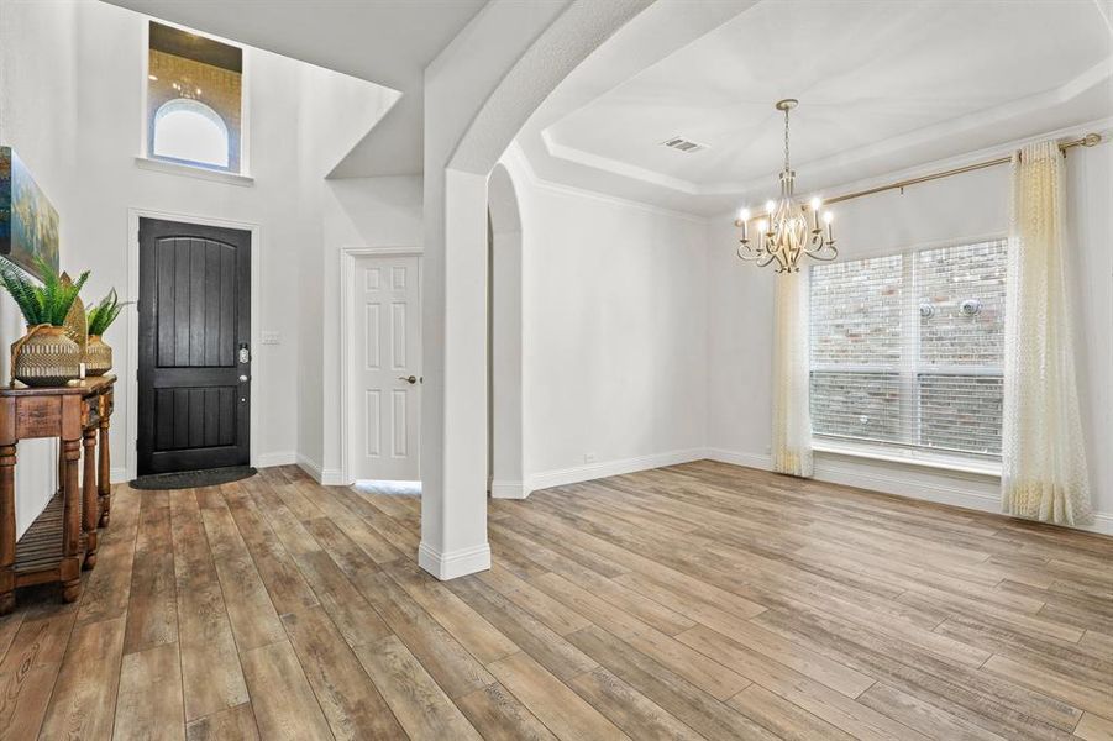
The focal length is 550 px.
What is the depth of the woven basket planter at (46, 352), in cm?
250.2
